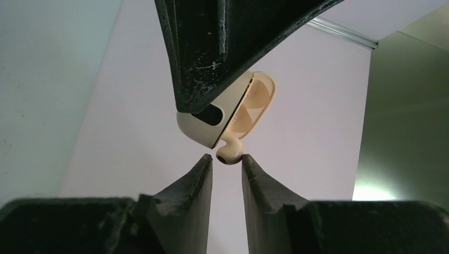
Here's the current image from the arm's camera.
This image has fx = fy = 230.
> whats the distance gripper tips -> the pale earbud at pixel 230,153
Distance is 1.0 cm.
